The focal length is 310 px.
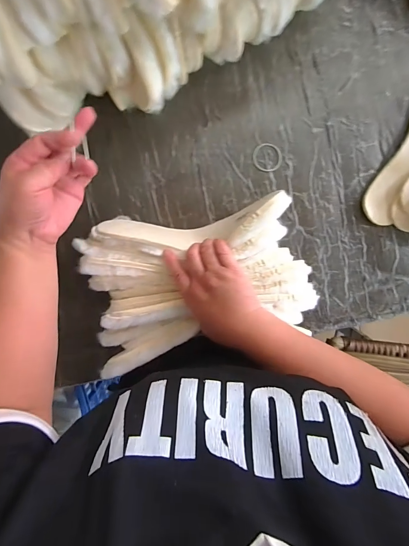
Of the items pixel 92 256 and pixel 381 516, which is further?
pixel 92 256

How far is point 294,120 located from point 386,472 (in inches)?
17.73

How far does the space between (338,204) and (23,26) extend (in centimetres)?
44.2

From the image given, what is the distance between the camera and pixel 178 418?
0.240 meters

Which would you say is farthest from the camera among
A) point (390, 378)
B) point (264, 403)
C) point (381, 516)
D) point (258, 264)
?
point (258, 264)

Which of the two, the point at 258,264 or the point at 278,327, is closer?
the point at 278,327

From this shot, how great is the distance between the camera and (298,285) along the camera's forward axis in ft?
1.383

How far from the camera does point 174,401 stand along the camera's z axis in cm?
25.4

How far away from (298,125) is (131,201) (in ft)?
0.918

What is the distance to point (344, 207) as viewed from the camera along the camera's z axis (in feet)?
1.618

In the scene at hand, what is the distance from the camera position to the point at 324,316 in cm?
51.0

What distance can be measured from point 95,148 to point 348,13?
1.351 feet

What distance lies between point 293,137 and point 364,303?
0.283 meters

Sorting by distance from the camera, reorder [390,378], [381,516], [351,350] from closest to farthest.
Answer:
1. [381,516]
2. [390,378]
3. [351,350]

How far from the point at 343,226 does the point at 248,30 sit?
298 millimetres

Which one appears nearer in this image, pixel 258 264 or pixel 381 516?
pixel 381 516

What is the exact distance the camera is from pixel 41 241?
0.341 metres

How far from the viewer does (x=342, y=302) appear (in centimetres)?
50.6

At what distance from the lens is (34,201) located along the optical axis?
304 mm

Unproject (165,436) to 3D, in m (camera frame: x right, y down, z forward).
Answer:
(-0.029, 0.122, 0.230)

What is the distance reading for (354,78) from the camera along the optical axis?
1.538 feet

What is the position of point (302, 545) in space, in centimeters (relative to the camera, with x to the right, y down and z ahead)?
(5.6, 15.7, 17.9)

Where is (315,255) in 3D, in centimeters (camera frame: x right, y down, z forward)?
(17.4, -2.7, 49.9)
